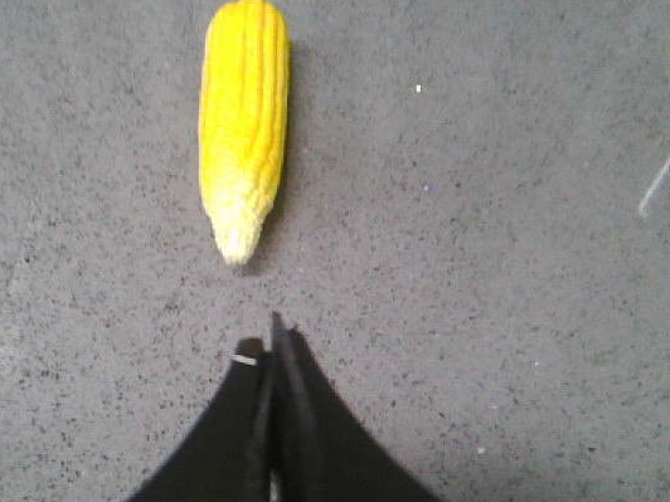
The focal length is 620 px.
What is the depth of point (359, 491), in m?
0.07
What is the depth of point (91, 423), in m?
0.27
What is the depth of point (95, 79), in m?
0.41
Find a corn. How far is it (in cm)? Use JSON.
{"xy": [246, 69], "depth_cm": 34.2}
